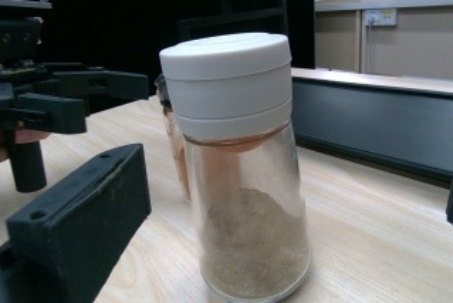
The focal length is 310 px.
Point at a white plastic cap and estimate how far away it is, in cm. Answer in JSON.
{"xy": [227, 84], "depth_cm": 12.1}
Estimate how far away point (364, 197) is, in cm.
26.5
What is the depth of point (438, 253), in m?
0.20
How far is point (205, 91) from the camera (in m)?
0.12
